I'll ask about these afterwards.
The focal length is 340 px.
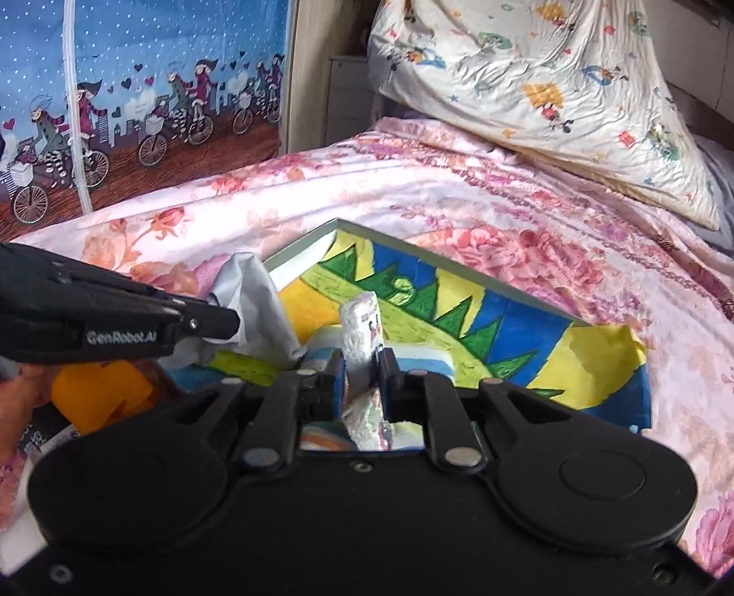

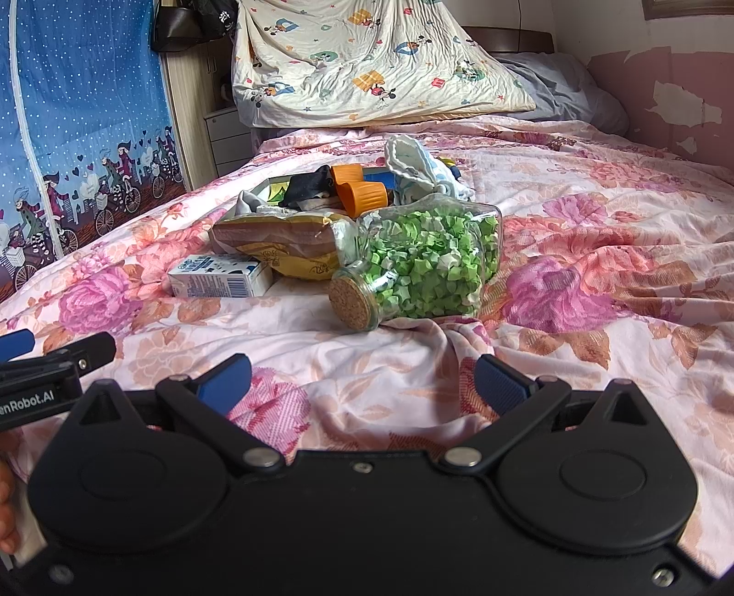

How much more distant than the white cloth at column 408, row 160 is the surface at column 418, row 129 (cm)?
70.3 centimeters

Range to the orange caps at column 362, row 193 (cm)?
39.1 centimeters

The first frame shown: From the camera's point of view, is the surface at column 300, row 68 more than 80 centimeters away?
Yes

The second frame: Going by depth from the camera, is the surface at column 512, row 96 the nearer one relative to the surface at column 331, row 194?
No

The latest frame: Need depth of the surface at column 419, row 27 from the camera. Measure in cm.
119.6 centimeters

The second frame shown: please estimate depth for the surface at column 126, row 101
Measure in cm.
89.1 centimeters

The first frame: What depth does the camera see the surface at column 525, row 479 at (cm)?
4.5 centimeters

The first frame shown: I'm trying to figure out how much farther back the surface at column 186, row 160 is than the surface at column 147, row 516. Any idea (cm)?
83.5 centimeters

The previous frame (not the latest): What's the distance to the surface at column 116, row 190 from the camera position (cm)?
66.9 centimeters

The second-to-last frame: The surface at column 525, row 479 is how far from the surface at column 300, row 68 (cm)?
148.2 centimeters

